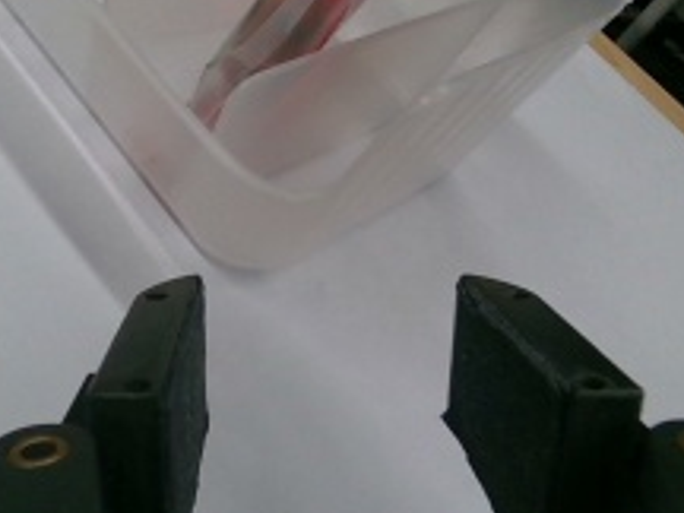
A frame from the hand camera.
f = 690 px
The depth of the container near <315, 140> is 24 cm.
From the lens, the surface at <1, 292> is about 18 cm away.
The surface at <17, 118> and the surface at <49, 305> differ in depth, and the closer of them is the surface at <49, 305>.
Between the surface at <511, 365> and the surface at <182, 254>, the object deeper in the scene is the surface at <182, 254>.
